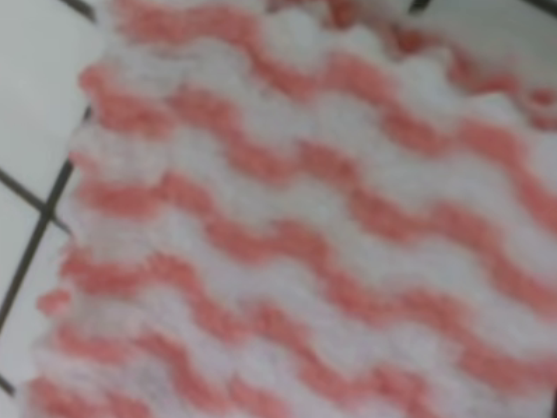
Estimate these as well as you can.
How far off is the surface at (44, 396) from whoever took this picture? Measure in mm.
152 mm from the camera.
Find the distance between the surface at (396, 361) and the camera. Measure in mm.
It's 127 mm away.
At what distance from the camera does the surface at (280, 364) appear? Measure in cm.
Somewhere near 13.5 cm.
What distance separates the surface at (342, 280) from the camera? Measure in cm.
13.0 cm, roughly.
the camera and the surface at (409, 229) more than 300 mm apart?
No
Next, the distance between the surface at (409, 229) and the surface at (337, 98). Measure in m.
It comes to 0.022 m.
